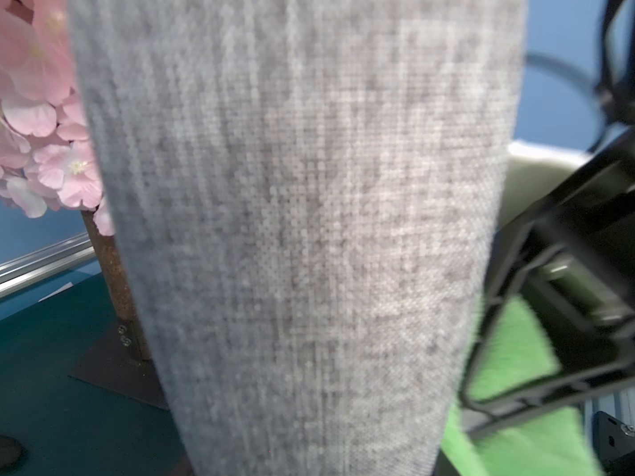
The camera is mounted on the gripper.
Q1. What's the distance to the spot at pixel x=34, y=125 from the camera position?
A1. The spot at pixel x=34, y=125 sits 16.0 centimetres from the camera.

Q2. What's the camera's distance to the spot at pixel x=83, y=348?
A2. Seen from the camera, the spot at pixel x=83, y=348 lies at a depth of 37.8 centimetres.

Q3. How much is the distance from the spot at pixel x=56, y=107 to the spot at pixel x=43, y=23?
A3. Straight-line distance, the spot at pixel x=56, y=107 to the spot at pixel x=43, y=23: 4.3 centimetres.

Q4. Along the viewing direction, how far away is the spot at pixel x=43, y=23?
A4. The spot at pixel x=43, y=23 has a depth from the camera of 13.1 centimetres.

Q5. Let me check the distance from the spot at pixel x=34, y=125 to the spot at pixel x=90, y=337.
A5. A string stretched from the spot at pixel x=34, y=125 to the spot at pixel x=90, y=337 would measure 33.0 centimetres.

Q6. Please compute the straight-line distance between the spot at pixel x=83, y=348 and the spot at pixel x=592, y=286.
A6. The distance from the spot at pixel x=83, y=348 to the spot at pixel x=592, y=286 is 50.0 centimetres.

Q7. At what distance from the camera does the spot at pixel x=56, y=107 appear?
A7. Measured from the camera, the spot at pixel x=56, y=107 is 16.1 centimetres away.

